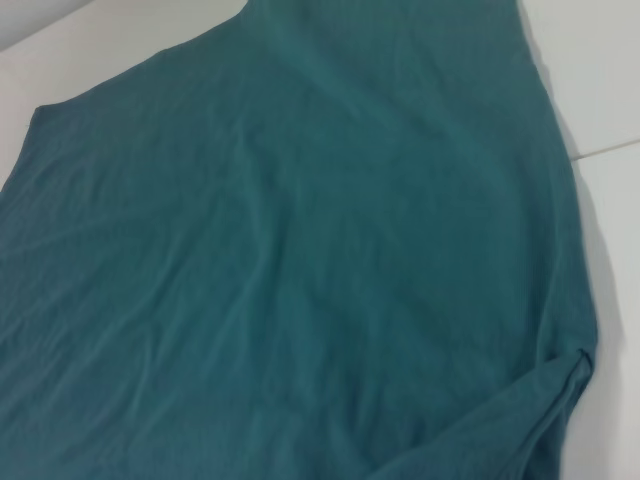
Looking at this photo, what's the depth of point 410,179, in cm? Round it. 35
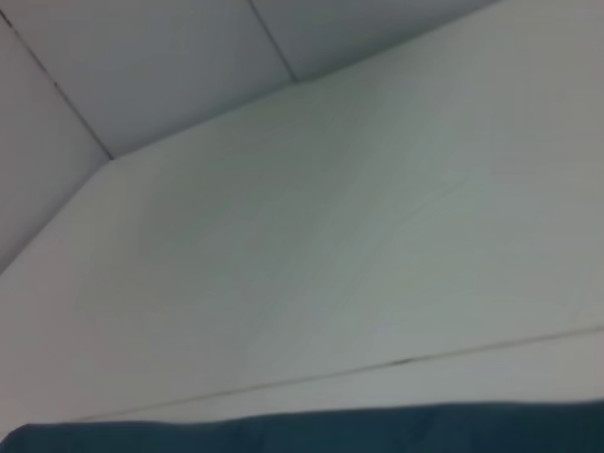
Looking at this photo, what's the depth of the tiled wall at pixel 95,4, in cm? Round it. 109
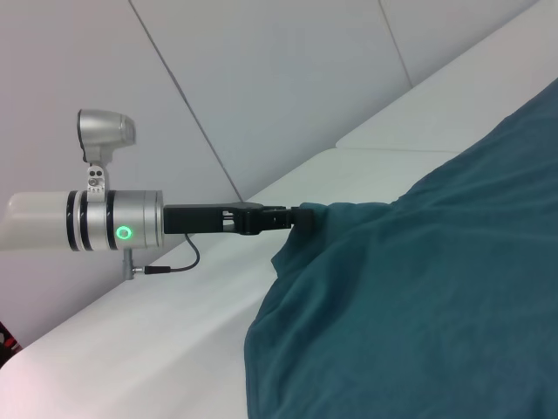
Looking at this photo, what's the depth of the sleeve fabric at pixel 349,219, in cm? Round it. 57
